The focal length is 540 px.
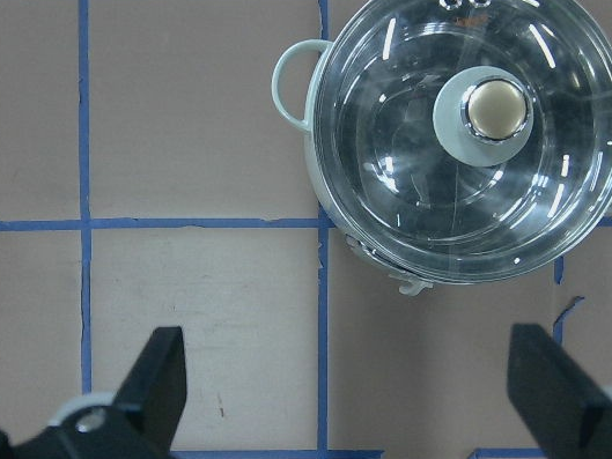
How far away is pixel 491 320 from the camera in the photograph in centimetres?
54.8

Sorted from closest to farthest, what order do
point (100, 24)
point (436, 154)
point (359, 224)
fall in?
point (359, 224) < point (436, 154) < point (100, 24)

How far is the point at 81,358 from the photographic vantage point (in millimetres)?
548

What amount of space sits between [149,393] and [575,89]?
0.418 m

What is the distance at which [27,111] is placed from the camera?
1.744ft

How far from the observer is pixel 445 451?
55.6 cm

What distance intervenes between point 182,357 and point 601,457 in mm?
98

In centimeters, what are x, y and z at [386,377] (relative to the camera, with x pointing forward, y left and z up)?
(55.1, -8.2, -14.9)

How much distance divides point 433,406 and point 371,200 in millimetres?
238

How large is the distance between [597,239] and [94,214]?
0.505 meters

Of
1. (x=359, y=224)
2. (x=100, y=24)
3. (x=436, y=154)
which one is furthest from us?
(x=100, y=24)

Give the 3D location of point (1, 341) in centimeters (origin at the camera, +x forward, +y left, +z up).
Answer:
(54.6, 30.5, -11.3)

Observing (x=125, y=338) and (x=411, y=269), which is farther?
(x=125, y=338)

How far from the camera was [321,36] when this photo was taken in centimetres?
52.9

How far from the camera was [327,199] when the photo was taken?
413mm

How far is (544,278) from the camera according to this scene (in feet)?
1.793

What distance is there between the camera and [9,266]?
1.776ft

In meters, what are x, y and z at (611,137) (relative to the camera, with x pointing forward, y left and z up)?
(0.407, -0.232, 0.070)

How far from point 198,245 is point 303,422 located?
0.208 metres

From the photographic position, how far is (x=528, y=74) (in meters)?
0.450

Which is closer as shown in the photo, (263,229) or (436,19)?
(436,19)

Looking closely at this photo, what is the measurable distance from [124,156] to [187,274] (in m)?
0.133

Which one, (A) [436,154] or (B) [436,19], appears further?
(A) [436,154]
